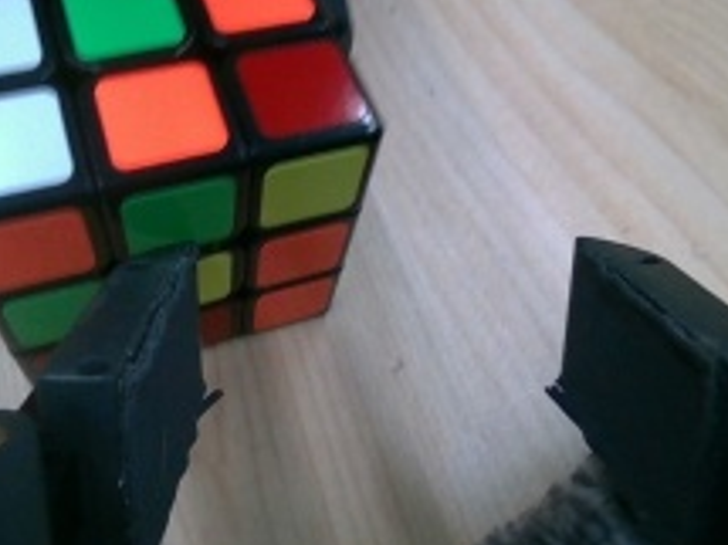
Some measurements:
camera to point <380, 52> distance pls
17.7 cm
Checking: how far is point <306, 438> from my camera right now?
13.3 cm
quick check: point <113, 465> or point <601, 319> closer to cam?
point <113, 465>
